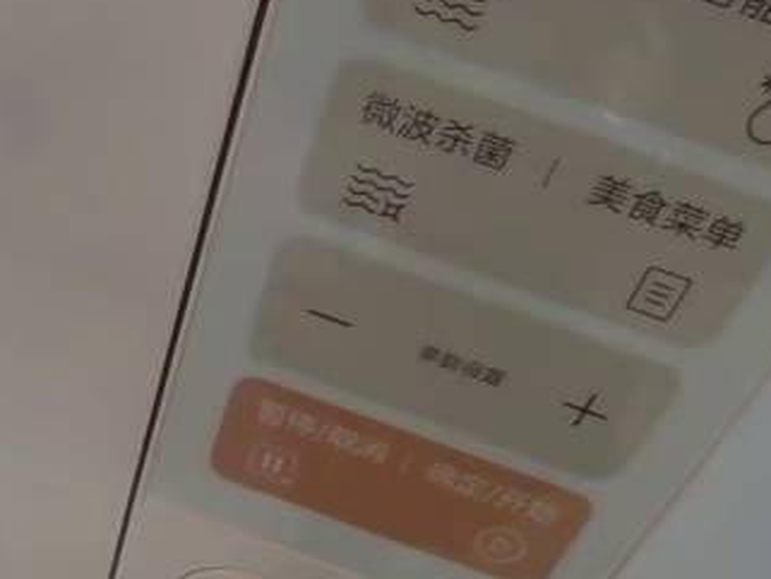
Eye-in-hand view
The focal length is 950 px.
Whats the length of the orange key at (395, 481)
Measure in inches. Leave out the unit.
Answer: 2.3
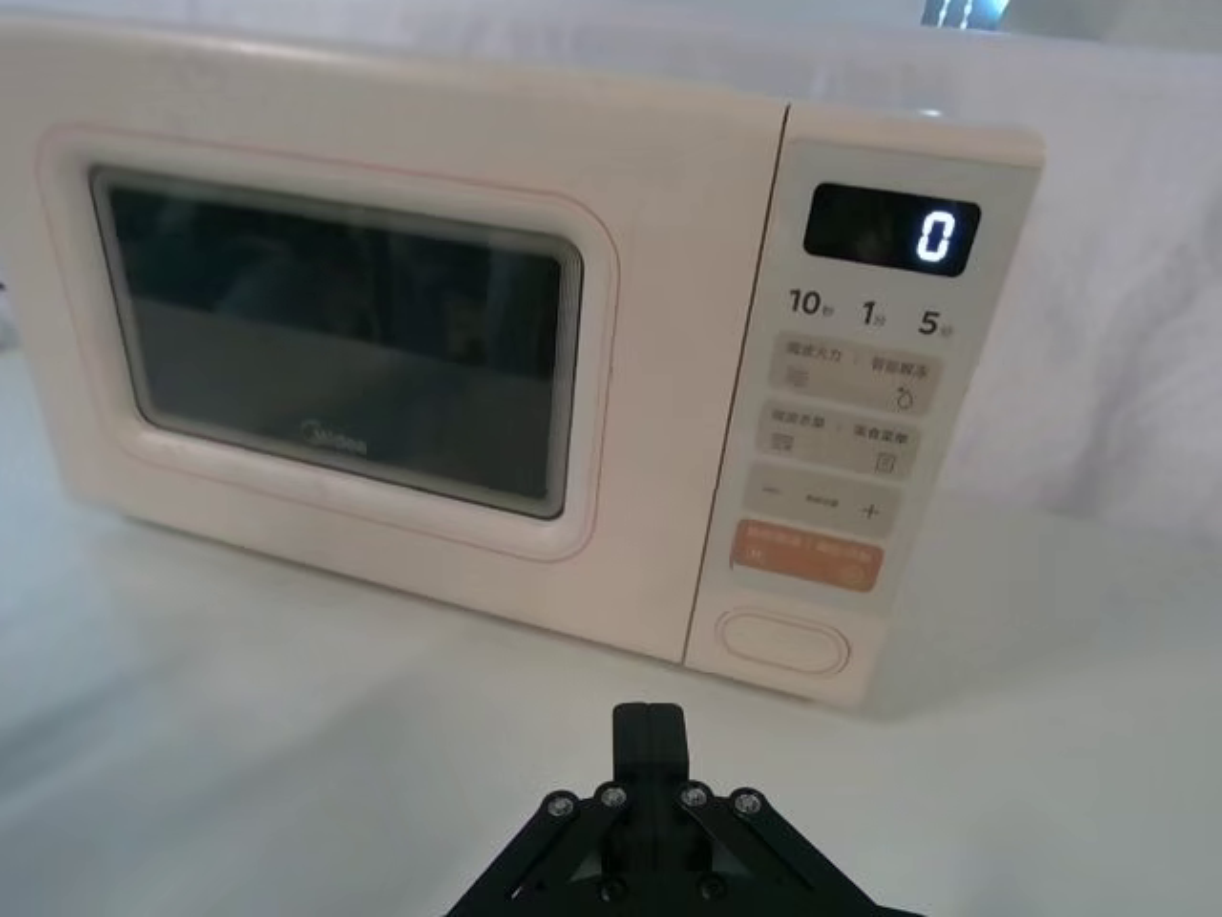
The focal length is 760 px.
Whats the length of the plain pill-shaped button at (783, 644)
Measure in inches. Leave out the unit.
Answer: 2.3
